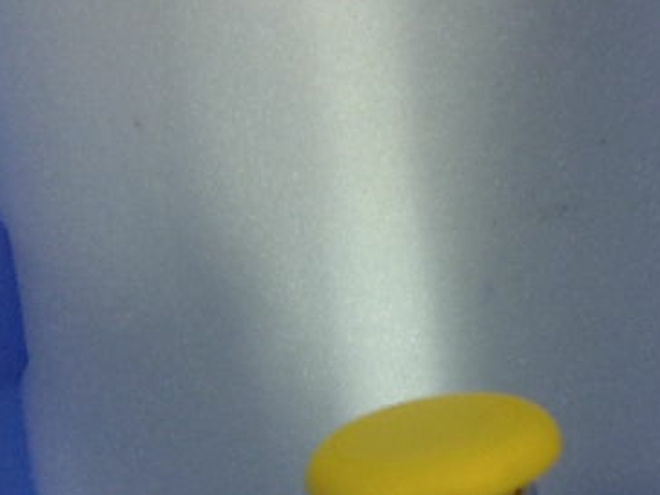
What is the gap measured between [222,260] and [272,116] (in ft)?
0.111

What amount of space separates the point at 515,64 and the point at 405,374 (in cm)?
7.4

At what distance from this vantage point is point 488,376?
19.3 cm

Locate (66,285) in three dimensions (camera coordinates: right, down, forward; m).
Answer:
(-0.059, 0.009, 0.194)

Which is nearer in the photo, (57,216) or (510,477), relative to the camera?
(510,477)

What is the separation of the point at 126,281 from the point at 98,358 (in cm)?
1.9

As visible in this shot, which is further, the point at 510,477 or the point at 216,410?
the point at 216,410

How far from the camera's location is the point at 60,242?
0.194 m

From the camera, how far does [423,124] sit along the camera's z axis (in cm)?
18.8

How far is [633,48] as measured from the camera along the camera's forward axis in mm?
185

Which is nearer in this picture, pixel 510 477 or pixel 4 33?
pixel 510 477

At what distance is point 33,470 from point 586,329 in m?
0.133

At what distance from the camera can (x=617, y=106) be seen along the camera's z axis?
0.610 feet

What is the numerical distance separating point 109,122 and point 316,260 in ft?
0.177

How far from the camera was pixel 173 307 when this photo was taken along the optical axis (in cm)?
19.4

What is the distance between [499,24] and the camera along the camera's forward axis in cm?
18.5

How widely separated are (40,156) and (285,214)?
2.15 inches

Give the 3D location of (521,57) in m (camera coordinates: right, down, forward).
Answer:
(0.042, -0.042, 0.186)

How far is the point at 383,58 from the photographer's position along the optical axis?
18.7cm

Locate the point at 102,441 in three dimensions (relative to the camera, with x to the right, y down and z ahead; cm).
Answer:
(-5.3, 4.5, 19.8)

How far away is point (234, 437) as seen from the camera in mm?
197
